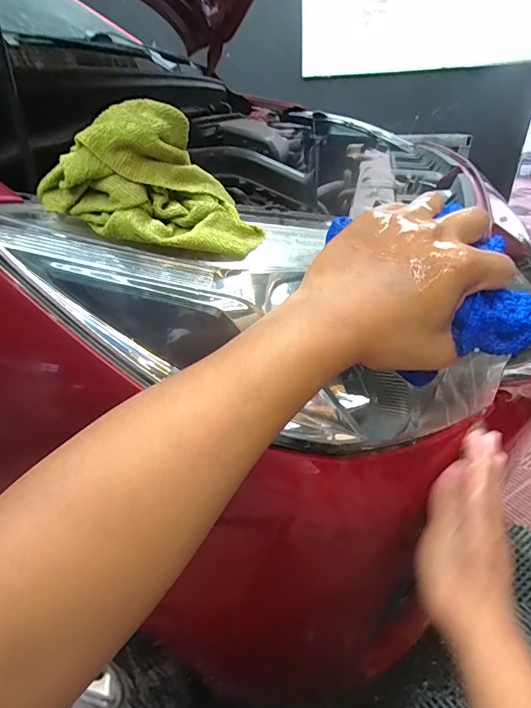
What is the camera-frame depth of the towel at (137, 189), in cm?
28.1
